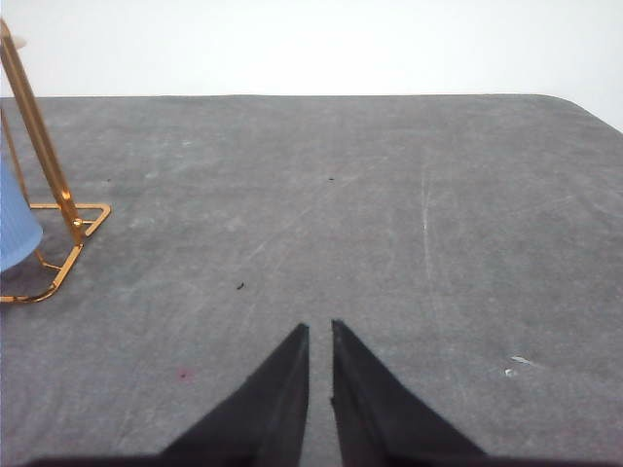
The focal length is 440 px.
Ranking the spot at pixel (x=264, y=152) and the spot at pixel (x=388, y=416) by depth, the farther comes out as the spot at pixel (x=264, y=152).
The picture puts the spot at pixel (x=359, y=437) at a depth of 8.2 cm.
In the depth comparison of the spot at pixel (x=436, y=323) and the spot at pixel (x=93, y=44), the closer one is the spot at pixel (x=436, y=323).
